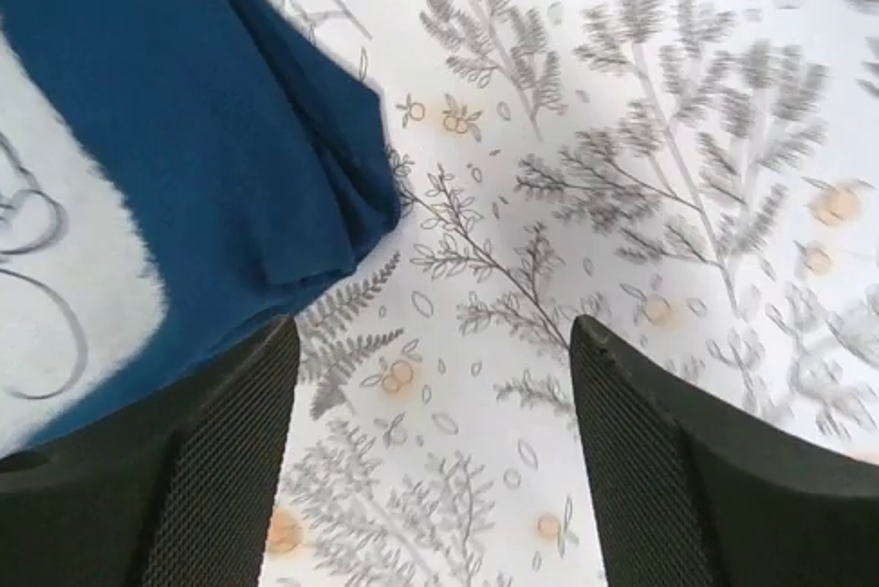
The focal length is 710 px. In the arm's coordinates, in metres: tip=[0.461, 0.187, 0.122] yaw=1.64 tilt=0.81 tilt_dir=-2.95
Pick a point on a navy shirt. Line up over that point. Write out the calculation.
Navy shirt: at (120, 170)
Where the gripper would land: (475, 273)
Gap right in the picture ≈ -0.121 m
Gap up in the picture ≈ 0.036 m
Picture right, in the arm's axes = (cos(yaw), sin(yaw)) = (cos(1.64), sin(1.64)) = (-0.069, 0.998)
Picture up, in the arm's axes = (-sin(yaw), cos(yaw)) = (-0.998, -0.069)
Move = gap right × picture right + gap up × picture up = -0.121 × (-0.069, 0.998) + 0.036 × (-0.998, -0.069) = (-0.028, -0.123) m
Target = tip + move = (0.461, 0.187) + (-0.028, -0.123) = (0.433, 0.064) m
Distance to move = √((-0.028)² + (-0.123)²) = 0.126 m
Lined up before moving (within 0.02 m)? 0.126 ≥ 0.02, so no
